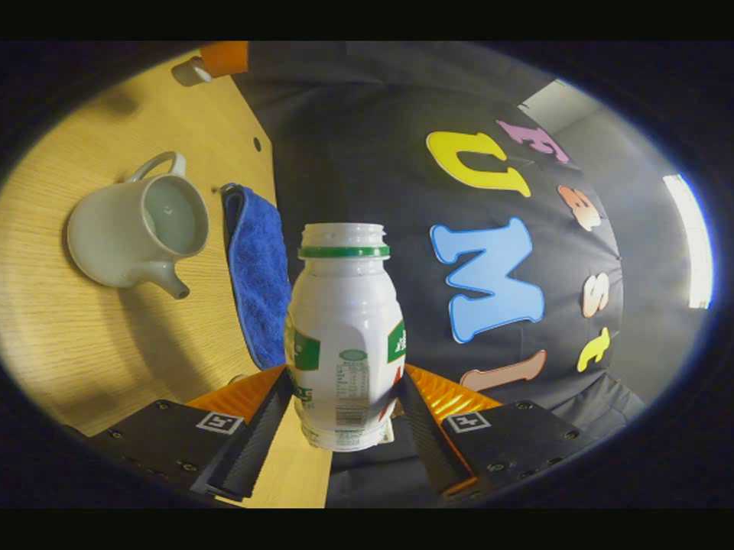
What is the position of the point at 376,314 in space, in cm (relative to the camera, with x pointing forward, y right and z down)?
(9.8, 0.4, 1.9)

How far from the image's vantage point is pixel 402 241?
55.8 centimetres

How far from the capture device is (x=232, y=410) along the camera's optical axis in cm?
7.0

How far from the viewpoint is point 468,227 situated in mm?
582

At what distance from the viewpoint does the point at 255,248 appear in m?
0.296

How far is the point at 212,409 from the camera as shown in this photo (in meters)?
0.067

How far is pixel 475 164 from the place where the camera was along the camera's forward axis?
0.581m

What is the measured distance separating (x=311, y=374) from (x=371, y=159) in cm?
64.9

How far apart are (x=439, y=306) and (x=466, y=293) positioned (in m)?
0.090

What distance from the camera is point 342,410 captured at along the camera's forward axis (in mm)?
100

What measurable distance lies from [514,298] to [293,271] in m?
0.638

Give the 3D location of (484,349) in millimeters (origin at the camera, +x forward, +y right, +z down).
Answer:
(571, 354, 230)

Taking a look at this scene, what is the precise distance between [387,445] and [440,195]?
0.829 m

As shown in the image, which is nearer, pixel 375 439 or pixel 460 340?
pixel 375 439

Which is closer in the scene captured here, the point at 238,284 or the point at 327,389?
the point at 327,389

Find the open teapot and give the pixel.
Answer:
[140, 225]

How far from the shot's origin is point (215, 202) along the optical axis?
236mm

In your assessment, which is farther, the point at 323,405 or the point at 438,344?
the point at 438,344

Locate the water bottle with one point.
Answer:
(344, 337)
